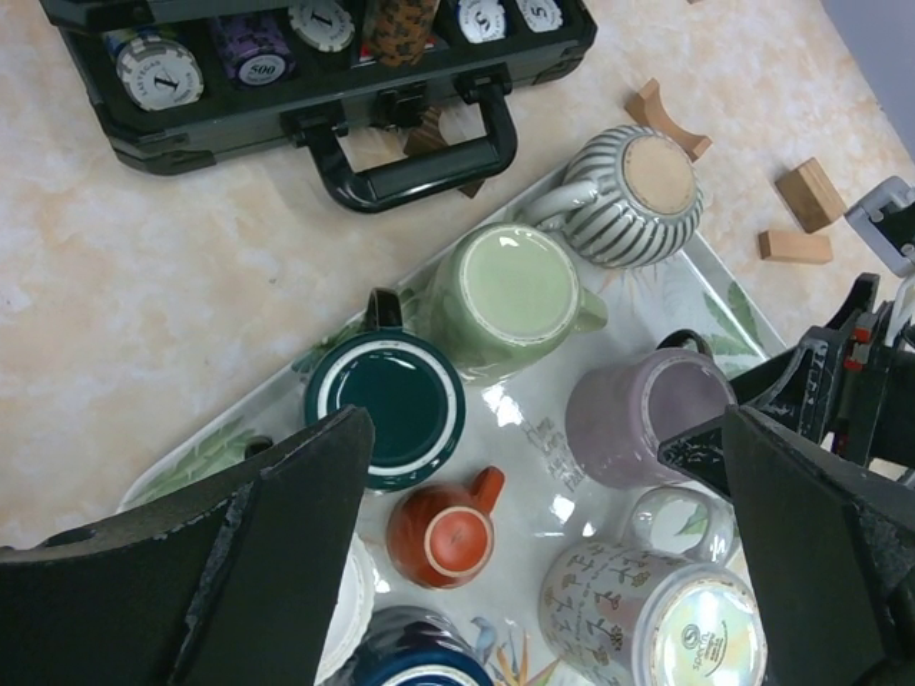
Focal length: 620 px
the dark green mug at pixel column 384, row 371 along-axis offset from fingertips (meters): 0.112
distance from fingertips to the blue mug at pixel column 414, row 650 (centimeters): 21.1
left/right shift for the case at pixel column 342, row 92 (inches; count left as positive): 4.8
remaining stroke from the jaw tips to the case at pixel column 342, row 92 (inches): 10.8
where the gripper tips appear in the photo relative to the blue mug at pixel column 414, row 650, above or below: above
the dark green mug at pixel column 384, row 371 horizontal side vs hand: left
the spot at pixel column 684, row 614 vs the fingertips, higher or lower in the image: lower
